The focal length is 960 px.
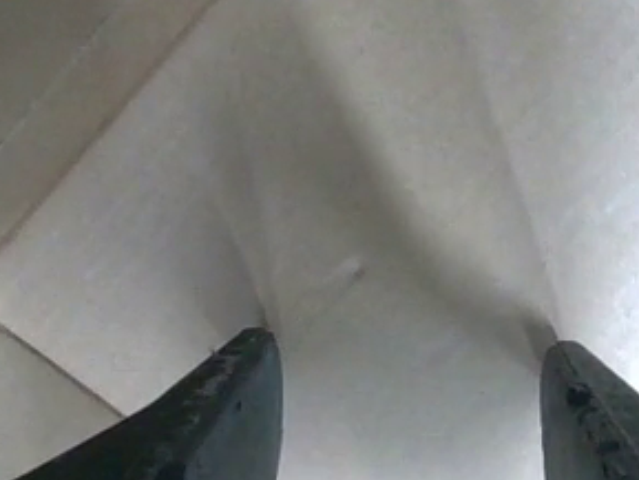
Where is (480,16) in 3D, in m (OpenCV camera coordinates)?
(0.024, -0.033, 0.137)

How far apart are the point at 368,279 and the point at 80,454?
0.209ft

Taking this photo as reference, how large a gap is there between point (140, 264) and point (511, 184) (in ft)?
0.192

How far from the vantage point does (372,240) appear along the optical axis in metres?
0.149

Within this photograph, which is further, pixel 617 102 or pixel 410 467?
pixel 410 467

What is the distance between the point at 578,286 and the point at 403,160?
3.5 centimetres

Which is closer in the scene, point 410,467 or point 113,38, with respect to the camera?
point 113,38

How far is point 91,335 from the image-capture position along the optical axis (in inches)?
6.11

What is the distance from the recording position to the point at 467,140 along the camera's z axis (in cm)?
14.3

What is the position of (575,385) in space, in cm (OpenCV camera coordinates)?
(3.1, 1.8, 11.3)

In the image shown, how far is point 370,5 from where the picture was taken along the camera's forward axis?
0.451 feet

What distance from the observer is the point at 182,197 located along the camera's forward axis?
0.147m

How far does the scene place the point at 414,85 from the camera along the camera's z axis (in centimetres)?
14.1

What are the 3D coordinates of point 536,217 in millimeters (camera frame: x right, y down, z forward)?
(34, -3, 147)

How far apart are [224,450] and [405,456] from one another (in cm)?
6.3

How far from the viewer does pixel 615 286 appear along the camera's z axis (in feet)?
0.494

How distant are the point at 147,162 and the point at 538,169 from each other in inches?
2.33

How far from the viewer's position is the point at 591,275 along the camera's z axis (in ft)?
0.492

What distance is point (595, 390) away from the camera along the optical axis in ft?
0.363

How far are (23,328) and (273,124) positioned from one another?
0.051 m
